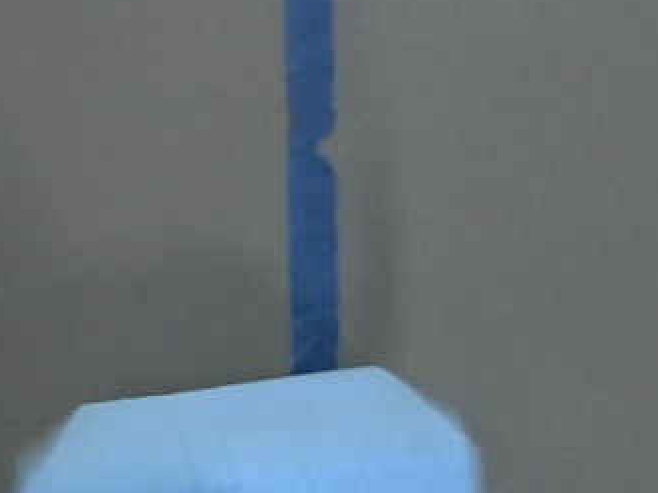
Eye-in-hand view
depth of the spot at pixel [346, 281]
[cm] Approximately 18.9 centimetres.
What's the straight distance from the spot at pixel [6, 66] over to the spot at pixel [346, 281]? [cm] Approximately 8.2 centimetres.
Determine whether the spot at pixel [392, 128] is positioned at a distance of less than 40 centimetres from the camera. Yes.
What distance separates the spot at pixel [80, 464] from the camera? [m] Approximately 0.122 metres.
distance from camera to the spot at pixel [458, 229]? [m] Approximately 0.194 metres.
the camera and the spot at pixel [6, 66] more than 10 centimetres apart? Yes.
